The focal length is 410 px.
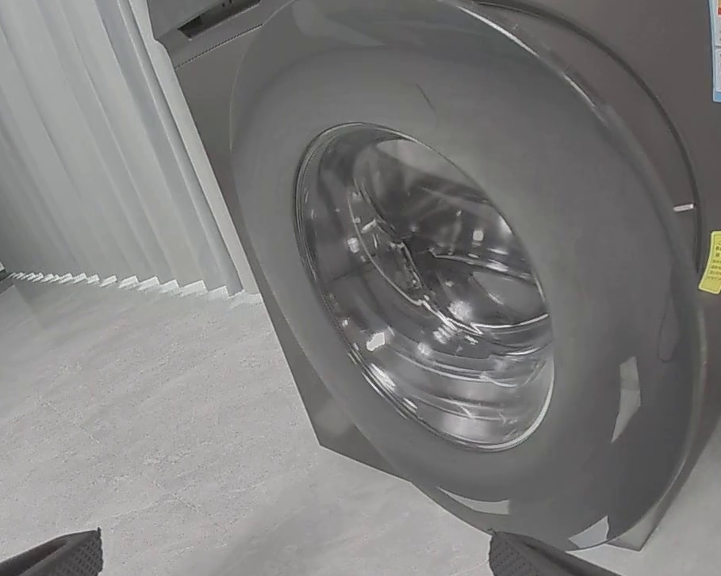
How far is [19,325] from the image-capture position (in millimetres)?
1831

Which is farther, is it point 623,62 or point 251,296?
point 251,296

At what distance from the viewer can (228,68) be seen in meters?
0.406

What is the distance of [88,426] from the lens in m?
0.982

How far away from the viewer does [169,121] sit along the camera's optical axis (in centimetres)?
112.3

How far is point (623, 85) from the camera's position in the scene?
26.2cm

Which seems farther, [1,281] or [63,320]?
[1,281]

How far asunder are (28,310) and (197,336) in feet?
5.289

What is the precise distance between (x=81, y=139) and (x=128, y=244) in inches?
20.09

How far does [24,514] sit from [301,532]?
75.2 centimetres

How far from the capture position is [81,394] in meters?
1.132

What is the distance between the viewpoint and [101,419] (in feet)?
3.286

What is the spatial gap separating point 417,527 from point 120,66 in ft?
4.820

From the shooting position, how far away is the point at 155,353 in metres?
1.258

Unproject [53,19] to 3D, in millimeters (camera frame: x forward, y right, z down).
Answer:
(1088, -1048, -1020)

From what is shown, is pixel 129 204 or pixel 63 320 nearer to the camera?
pixel 129 204

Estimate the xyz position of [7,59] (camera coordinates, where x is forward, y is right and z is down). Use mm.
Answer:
(1317, -1529, -1104)
